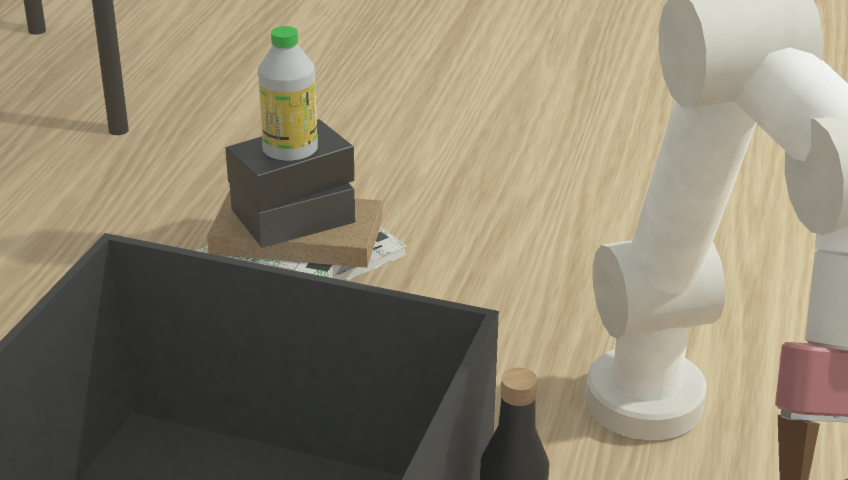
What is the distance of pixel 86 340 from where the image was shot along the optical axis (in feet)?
4.578

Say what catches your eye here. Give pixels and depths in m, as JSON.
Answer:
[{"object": "bottle", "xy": [287, 98], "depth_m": 1.617}]

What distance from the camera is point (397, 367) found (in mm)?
1368

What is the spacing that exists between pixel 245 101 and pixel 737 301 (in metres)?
0.804

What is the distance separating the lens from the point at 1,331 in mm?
1643

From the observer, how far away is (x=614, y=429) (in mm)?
1494

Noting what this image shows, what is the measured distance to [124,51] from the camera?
2256mm

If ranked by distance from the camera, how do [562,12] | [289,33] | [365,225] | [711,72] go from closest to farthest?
[711,72] → [289,33] → [365,225] → [562,12]

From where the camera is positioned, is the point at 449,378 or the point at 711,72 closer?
the point at 711,72

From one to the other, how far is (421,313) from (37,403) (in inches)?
14.25

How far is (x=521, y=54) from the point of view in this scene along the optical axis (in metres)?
2.254

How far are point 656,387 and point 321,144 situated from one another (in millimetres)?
492

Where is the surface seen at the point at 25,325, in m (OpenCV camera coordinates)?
(-0.354, 0.076, 1.283)

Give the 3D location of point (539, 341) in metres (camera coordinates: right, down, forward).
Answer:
(0.130, 0.115, 1.632)

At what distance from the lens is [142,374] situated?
4.870ft

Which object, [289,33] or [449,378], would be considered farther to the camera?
[289,33]

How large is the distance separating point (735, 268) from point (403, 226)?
1.361 feet

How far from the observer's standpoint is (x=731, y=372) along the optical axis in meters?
1.587
